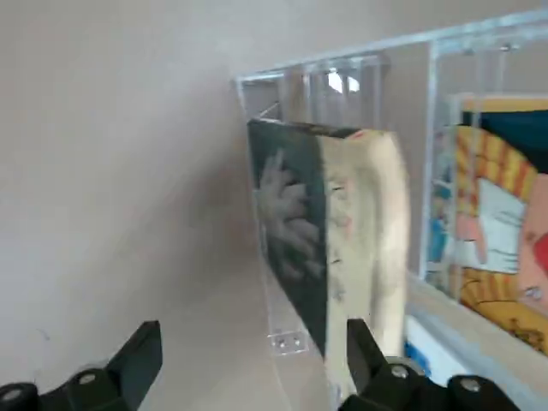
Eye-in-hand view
To have my jaws aim straight at the rack at x=343, y=72, which way in my camera view: up or down?
up
Is the rack at x=343, y=72 on the left or right of the gripper as seen in the photo?
right
Where does the book at x=322, y=249 sit laterally compared with the fingertips, in centimetres?
3.9 to the right
